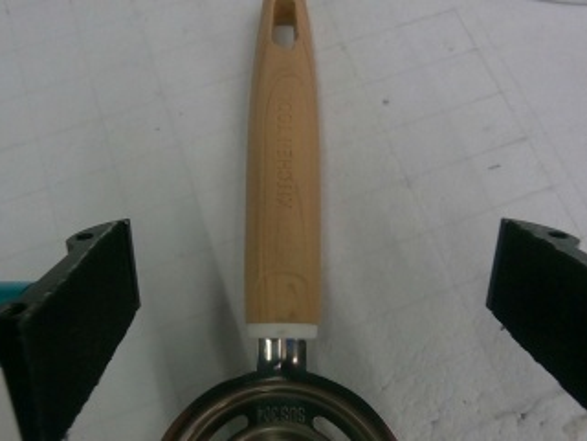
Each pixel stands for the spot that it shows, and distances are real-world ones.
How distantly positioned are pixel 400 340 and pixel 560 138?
94 mm

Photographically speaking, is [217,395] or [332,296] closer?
[217,395]

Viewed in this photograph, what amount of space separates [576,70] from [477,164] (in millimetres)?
57

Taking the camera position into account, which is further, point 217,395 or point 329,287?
point 329,287

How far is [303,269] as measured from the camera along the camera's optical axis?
0.112m

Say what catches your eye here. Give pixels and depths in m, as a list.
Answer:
- handle (283, 184): 0.117 m

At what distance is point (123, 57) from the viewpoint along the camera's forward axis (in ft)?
0.479

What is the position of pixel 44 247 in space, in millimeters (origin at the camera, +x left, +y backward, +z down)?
(83, -127, 9)

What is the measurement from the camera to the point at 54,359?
0.061 m

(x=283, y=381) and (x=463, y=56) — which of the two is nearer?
(x=283, y=381)

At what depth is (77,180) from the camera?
0.133 metres

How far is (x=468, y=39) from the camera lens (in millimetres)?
157

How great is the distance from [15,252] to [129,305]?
0.065 meters

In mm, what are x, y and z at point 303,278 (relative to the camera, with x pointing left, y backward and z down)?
(-3, -111, 16)

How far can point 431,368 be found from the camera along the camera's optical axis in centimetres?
12.6

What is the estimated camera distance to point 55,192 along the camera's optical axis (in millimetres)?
132

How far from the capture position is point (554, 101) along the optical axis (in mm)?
153
